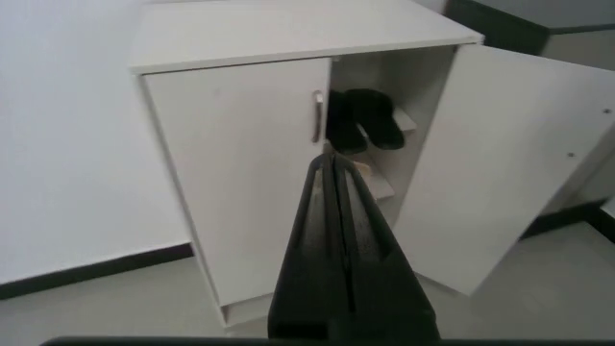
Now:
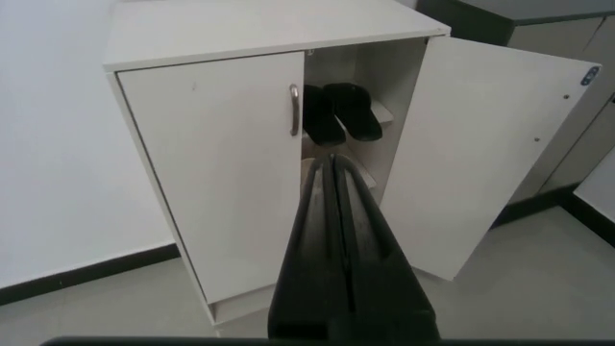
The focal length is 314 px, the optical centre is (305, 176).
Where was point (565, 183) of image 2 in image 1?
[593, 198]
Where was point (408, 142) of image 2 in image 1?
[431, 152]
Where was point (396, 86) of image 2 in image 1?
[421, 94]
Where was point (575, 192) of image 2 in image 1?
[603, 208]
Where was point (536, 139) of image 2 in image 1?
[570, 154]
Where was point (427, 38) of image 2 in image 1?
[456, 46]
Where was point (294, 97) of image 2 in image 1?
[318, 103]
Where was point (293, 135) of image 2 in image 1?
[314, 141]
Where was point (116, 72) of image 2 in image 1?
[142, 75]
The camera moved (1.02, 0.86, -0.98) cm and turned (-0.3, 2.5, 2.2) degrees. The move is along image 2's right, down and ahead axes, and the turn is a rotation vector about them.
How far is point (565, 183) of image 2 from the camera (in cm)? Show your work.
Match in image 1: (593, 198)
Lens distortion: small
Corrected for the turn = (593, 198) rotated by (0.3, -2.5, -2.2) degrees = (569, 185)
Parallax in x = 569 - 565 = 4 px, too small to triangulate
Depth ≈ 122.6 cm
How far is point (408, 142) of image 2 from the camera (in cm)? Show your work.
Match in image 1: (431, 152)
Lens distortion: small
Corrected for the turn = (431, 152) rotated by (0.3, -2.5, -2.2) degrees = (414, 146)
Parallax in x = 414 - 408 = 6 px, too small to triangulate
Depth ≈ 64.6 cm
